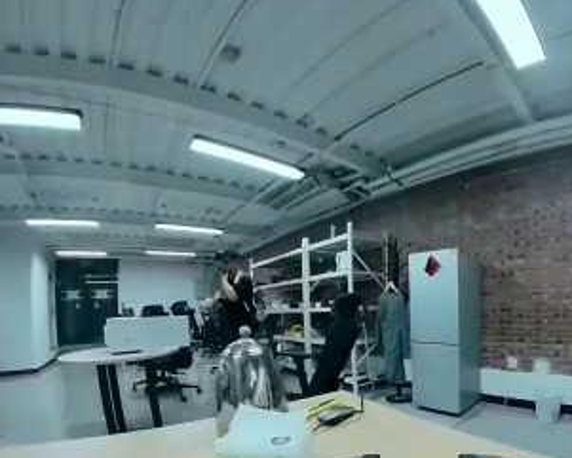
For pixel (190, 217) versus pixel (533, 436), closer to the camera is pixel (533, 436).
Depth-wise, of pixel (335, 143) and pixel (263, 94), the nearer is pixel (263, 94).
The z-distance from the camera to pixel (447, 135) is 2.87m.
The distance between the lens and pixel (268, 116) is 2.97m.
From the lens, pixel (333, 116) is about 2.95m away.
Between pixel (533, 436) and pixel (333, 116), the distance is 3.37m.
